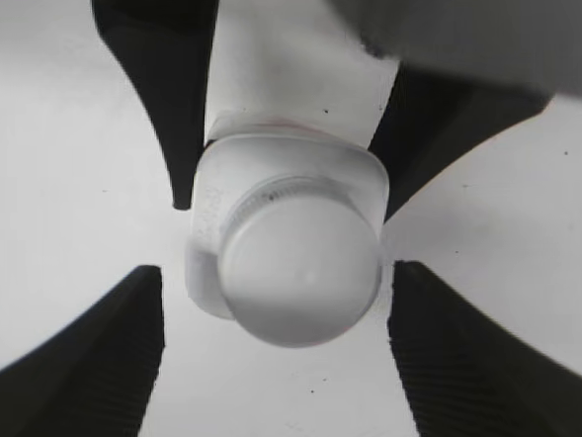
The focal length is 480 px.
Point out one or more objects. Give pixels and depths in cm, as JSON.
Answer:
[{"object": "cap", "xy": [297, 268], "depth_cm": 11.9}]

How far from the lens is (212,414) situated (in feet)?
0.865

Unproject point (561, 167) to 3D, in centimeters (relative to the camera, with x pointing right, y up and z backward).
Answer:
(13.6, 2.6, -24.7)

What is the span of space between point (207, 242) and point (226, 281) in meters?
0.023

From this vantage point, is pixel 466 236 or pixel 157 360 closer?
pixel 157 360

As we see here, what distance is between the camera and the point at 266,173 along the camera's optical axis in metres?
0.137

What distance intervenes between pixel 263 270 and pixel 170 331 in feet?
0.492

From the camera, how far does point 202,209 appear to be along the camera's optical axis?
139 mm

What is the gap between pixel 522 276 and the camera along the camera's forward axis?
261mm

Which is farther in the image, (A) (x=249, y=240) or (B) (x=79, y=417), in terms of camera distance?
(A) (x=249, y=240)

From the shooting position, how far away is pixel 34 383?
2.88 inches

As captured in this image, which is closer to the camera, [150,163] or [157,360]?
[157,360]

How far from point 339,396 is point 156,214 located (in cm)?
13.9

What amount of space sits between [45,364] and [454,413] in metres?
0.069

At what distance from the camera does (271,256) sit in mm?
117

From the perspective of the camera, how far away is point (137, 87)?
112 mm

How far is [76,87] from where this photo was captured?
0.215 metres

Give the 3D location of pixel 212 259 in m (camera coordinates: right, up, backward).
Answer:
(-0.022, -0.012, -0.138)
